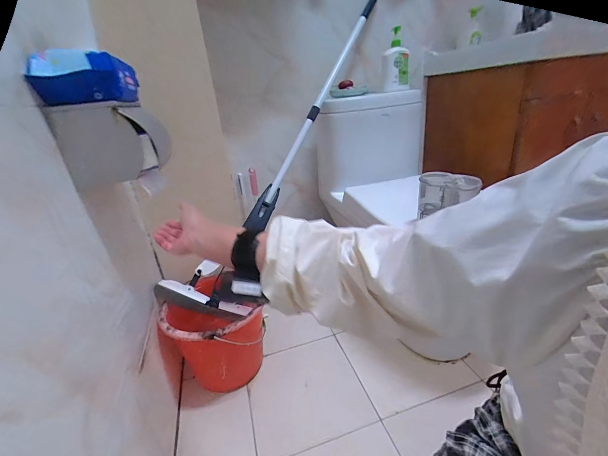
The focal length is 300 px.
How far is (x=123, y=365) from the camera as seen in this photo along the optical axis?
538 mm

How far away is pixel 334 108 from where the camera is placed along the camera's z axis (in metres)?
0.950

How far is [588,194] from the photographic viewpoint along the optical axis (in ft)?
0.450

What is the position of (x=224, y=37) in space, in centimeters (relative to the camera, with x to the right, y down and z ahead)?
(-24.2, -57.8, 90.2)

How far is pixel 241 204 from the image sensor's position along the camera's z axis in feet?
3.579

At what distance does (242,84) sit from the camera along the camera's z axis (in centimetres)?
107.0

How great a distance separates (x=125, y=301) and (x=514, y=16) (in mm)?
1862

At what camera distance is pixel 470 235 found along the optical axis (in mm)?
188

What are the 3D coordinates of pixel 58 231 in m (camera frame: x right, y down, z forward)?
(-0.343, 0.005, 0.416)

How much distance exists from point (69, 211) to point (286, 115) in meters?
0.877

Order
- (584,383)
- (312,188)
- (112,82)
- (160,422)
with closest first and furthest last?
(584,383)
(112,82)
(160,422)
(312,188)

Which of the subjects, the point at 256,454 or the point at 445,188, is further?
the point at 256,454

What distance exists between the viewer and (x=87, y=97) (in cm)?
46.0

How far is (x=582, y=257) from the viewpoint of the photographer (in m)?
0.137

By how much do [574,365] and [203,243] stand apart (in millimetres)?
387

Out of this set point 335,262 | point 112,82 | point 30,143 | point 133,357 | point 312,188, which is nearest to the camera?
point 335,262

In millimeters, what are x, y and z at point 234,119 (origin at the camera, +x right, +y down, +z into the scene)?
(-282, -440, 1209)

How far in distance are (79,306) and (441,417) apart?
796mm

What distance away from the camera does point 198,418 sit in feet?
2.389

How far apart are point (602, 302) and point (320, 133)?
3.472 ft

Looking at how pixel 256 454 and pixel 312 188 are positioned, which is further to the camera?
pixel 312 188

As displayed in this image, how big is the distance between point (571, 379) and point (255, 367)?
86.4cm

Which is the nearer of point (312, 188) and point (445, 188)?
point (445, 188)
